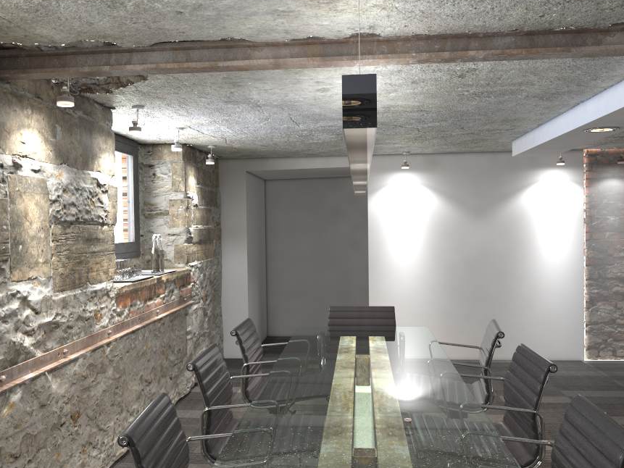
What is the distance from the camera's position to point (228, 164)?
6868 millimetres

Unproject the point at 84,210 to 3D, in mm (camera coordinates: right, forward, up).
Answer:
(-1225, 3432, 127)

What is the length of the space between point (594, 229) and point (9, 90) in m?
5.41

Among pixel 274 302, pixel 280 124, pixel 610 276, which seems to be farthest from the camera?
pixel 274 302

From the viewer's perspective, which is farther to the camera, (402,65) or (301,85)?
(301,85)

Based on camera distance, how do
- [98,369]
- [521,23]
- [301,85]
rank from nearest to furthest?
[521,23], [301,85], [98,369]

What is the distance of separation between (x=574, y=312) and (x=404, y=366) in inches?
159

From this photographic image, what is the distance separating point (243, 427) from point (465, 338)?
4821mm

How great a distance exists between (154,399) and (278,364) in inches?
46.5

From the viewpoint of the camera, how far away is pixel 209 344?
20.5ft

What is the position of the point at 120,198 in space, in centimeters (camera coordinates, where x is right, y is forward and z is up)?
(-151, 505, 28)

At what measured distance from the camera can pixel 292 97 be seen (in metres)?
3.65

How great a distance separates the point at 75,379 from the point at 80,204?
92cm

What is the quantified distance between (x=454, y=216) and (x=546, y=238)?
944 mm

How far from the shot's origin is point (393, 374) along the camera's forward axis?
305 cm

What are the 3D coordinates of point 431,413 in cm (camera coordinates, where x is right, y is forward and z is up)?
(45, 243, -68)

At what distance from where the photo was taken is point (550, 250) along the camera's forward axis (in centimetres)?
663

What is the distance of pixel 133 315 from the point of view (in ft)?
13.6

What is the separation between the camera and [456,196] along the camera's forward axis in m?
6.69

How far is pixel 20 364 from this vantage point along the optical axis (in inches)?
107

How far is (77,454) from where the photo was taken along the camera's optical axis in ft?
10.8

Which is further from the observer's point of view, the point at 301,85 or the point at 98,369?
the point at 98,369

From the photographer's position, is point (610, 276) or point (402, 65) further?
point (610, 276)
